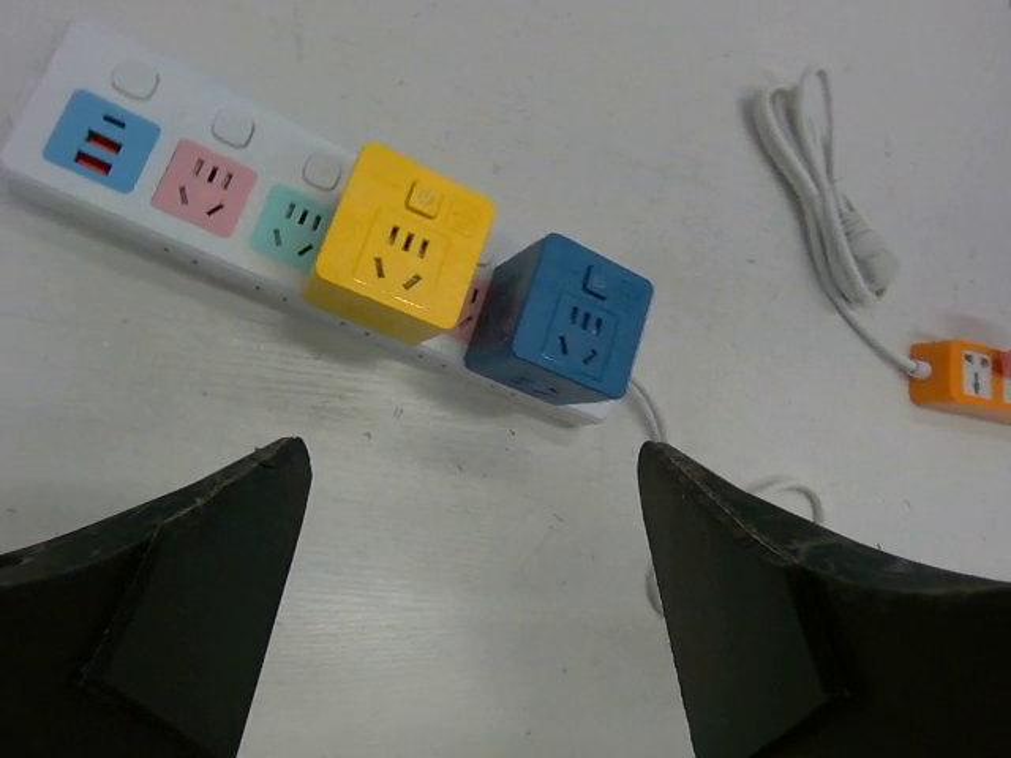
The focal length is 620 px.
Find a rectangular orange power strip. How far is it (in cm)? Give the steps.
Pixel: (967, 382)
Opposite edges: (955, 412), (969, 343)
Size in the image = √((969 − 955)² + (412 − 343)²) = 70 px
Real size ≈ 5.4 cm
Distance = focal length × real size / size in the image = 620 × 5.4 / 70 = 47.8 cm
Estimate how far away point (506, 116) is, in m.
0.361
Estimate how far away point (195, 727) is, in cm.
9.6
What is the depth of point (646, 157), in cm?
39.8
